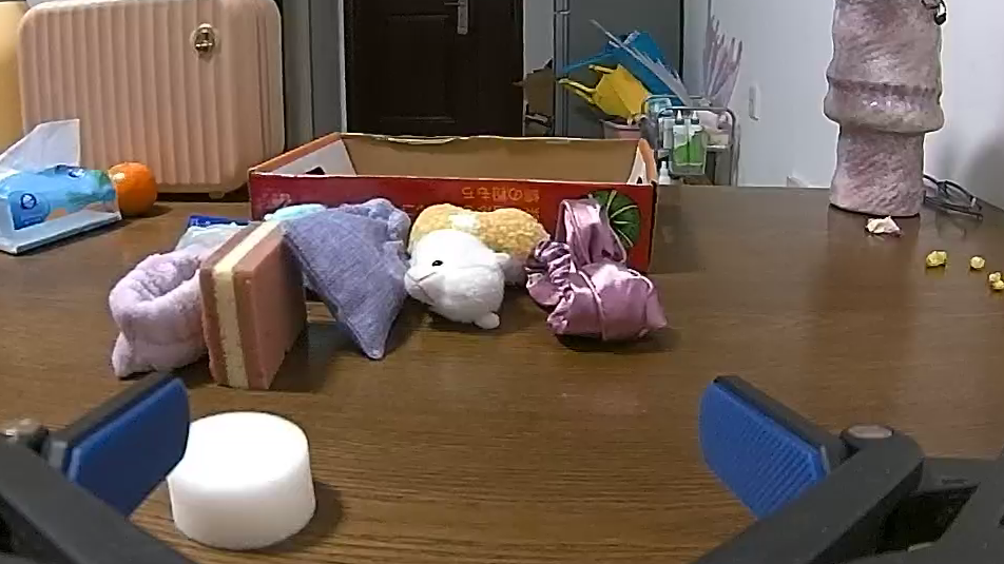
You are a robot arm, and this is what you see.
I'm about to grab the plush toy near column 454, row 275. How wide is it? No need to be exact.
6 centimetres.
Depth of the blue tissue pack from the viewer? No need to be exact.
65 centimetres.
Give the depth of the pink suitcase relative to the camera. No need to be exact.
82 centimetres.
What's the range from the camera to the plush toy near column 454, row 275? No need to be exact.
49 centimetres.
